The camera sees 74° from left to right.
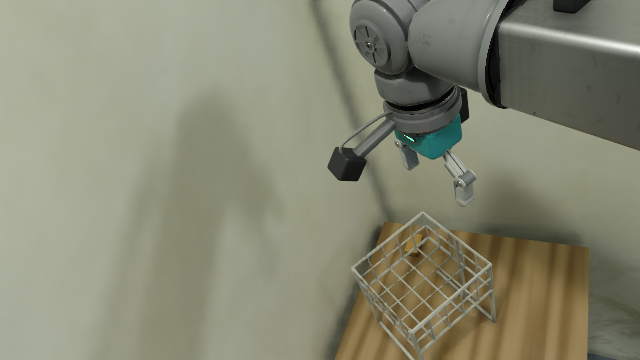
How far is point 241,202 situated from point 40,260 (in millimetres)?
261

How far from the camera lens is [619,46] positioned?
19.4cm

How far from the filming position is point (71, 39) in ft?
1.204

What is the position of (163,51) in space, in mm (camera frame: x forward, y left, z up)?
(451, 166, 136)

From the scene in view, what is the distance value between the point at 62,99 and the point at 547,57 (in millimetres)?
368

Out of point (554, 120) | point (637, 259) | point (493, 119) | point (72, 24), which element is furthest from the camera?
point (637, 259)

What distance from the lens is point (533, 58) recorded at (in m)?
0.231

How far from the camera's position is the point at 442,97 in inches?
14.24

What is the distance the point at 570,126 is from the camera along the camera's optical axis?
24.1cm

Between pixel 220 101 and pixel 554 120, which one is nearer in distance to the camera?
pixel 554 120

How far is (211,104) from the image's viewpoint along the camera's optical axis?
51.9cm

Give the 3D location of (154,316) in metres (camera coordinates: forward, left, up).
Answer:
(0.467, 0.182, -0.150)

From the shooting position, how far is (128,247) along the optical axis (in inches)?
17.00

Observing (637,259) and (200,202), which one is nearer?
(200,202)

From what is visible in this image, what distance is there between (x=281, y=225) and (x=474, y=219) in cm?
51.1

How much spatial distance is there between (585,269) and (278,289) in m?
0.576

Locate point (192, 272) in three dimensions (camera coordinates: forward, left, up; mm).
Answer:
(512, 153, -111)

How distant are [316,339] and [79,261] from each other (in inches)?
20.54

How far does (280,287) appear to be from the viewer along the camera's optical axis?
0.684m

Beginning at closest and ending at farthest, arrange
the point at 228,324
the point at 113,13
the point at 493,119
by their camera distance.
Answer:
the point at 113,13
the point at 228,324
the point at 493,119

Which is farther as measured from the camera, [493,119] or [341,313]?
[341,313]

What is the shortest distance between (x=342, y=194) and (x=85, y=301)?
53.8 centimetres

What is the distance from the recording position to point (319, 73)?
742 millimetres
